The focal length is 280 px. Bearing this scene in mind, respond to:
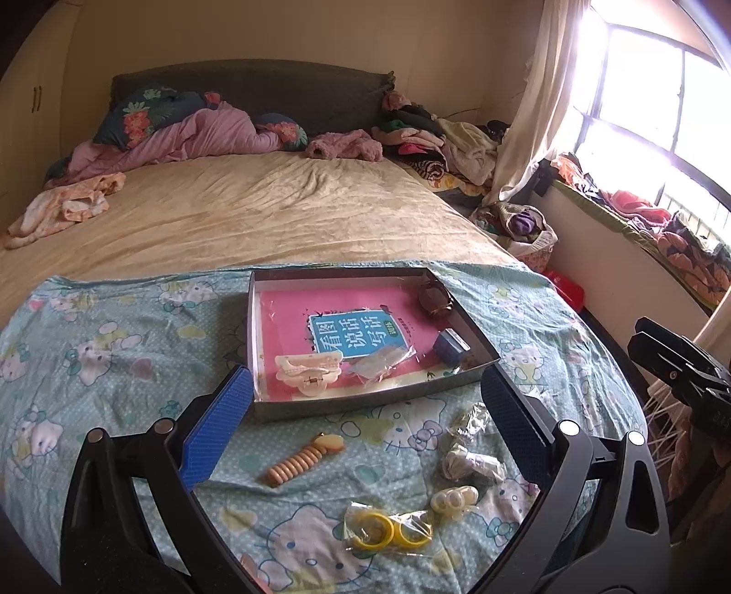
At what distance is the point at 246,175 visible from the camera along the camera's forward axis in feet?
2.999

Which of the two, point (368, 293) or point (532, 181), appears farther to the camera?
point (532, 181)

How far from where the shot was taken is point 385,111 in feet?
5.637

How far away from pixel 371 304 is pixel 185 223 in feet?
1.560

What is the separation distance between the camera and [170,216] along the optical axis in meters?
0.570

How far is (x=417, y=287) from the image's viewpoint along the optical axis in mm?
502

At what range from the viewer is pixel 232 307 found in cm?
36.9

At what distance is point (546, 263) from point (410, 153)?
1076 mm

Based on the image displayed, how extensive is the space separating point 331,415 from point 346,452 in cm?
4.6

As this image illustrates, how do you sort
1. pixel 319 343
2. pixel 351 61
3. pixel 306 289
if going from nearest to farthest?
pixel 319 343
pixel 306 289
pixel 351 61

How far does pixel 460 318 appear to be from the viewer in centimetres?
41.4

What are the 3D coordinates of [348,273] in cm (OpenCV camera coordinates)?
(-2.6, -2.9, 45.3)

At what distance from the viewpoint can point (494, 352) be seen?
34.3cm

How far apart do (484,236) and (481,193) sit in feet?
3.466

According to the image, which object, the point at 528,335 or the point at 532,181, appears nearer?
the point at 528,335

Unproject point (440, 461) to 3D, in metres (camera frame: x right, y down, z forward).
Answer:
(0.079, 0.179, 0.249)

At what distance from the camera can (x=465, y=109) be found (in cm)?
200.0

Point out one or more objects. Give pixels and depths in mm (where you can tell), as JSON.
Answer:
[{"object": "shallow grey box", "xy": [365, 404], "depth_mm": 275}, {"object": "Hello Kitty cloth", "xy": [92, 365]}, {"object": "wooden bead bracelet", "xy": [303, 459]}, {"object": "clear packet", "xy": [381, 360]}]
